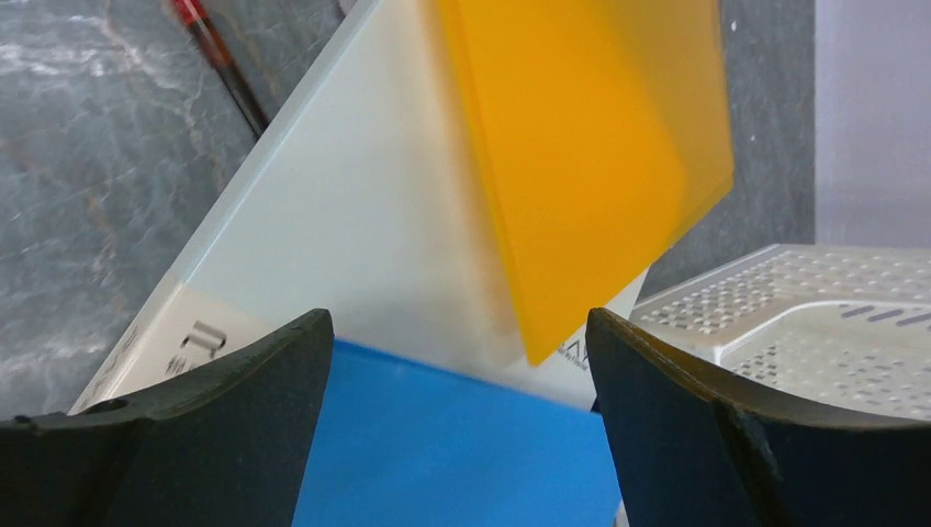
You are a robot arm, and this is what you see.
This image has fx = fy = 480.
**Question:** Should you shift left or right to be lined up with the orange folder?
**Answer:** Right.

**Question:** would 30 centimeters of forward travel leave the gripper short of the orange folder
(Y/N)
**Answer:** N.

